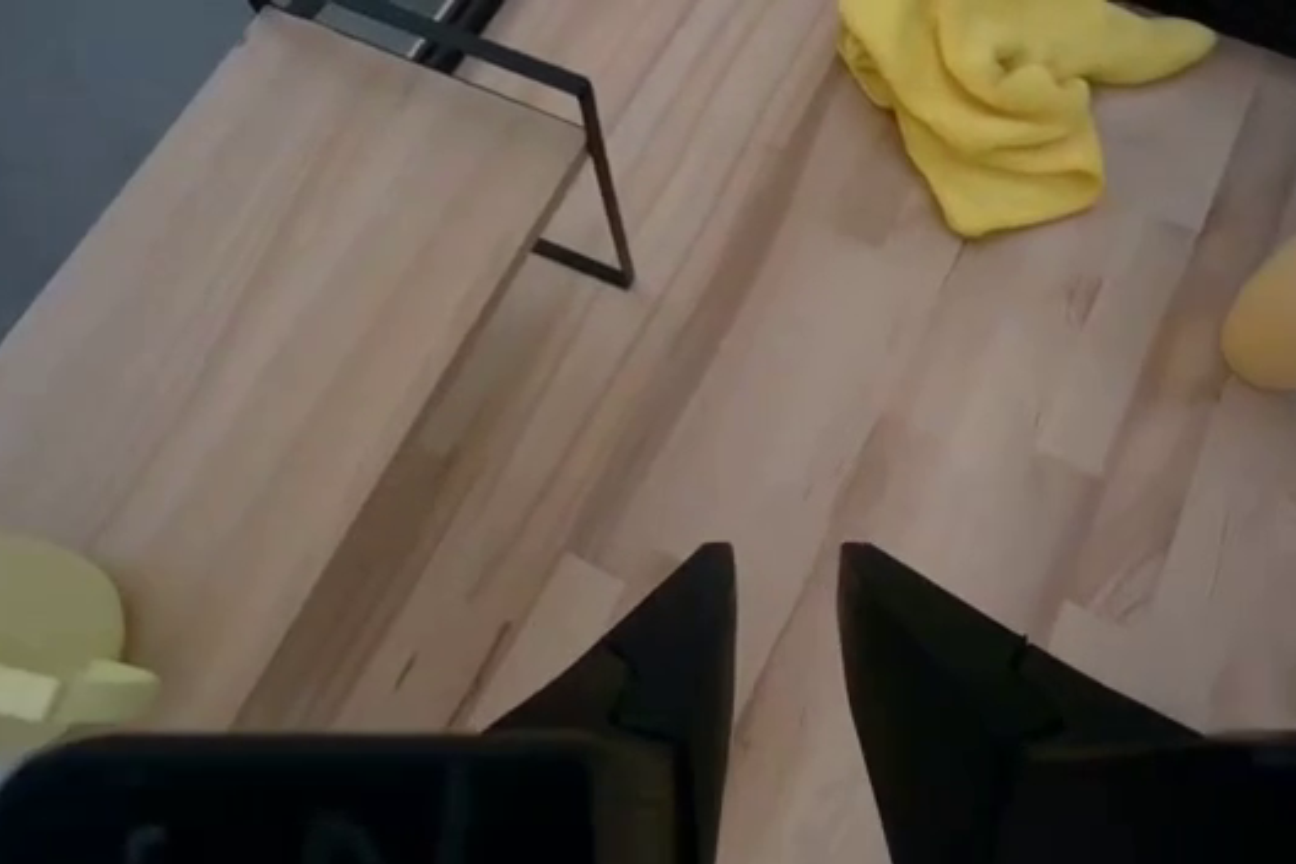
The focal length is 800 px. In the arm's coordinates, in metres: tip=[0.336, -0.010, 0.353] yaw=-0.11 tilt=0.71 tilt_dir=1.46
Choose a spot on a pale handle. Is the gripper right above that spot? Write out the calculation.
Pale handle: pixel (106, 695)
Spot straight below the gripper: (739, 711)
Error right in the image ≈ -0.233 m
Error up in the image ≈ -0.004 m
Image right, in the arm's axes = (cos(yaw), sin(yaw)) = (cos(-0.11), sin(-0.11)) = (0.994, -0.110)
Image up, in the arm's axes = (-sin(yaw), cos(yaw)) = (0.110, 0.994)
Move = error right × image right + error up × image up = -0.233 × (0.994, -0.110) + (-0.004) × (0.110, 0.994) = (-0.232, 0.022) m
Goal = tip + move = (0.336, -0.010) + (-0.232, 0.022) = (0.104, 0.012) m
Distance to move = √((-0.232)² + 0.022²) = 0.233 m
Lined up (within 0.02 m)? 0.233 ≥ 0.02, so no
